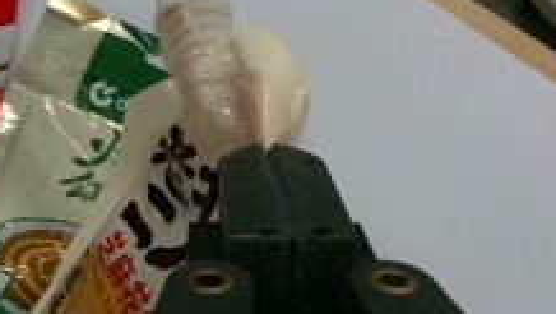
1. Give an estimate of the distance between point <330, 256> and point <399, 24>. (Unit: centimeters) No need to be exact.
37 cm.
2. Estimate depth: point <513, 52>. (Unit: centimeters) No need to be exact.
48 cm.
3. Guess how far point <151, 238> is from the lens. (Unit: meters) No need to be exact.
0.13 m.
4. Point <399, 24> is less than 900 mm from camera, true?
Yes.
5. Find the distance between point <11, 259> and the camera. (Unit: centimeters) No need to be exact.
19 cm.
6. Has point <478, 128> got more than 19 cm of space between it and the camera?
Yes.
